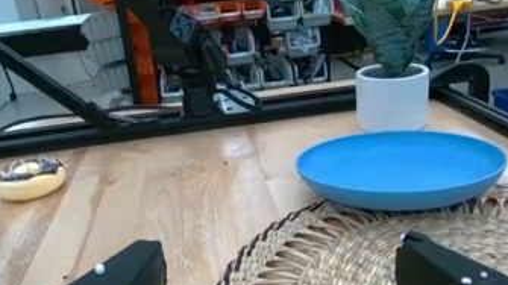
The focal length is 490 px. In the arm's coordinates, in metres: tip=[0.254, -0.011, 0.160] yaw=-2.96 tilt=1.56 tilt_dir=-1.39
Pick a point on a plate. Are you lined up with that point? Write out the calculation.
Plate: pixel (390, 170)
Spot straight below the gripper: below the image
Error right in the image ~ 0.138 m
Error up in the image ~ 0.384 m
Image right, in the arm's axes = (cos(yaw), sin(yaw)) = (cos(-2.96), sin(-2.96)) = (-0.984, -0.181)
Image up, in the arm's axes = (-sin(yaw), cos(yaw)) = (0.181, -0.984)
Move = error right * image right + error up * image up = 0.138 * (-0.984, -0.181) + 0.384 * (0.181, -0.984) = (-0.066, -0.403) m
New position = tip + move = (0.254, -0.011) + (-0.066, -0.403) = (0.188, -0.414) m
Distance to move = sqrt((-0.066)**2 + (-0.403)**2) = 0.408 m
Lined up (within 0.02 m)? 0.408 >= 0.02, so no
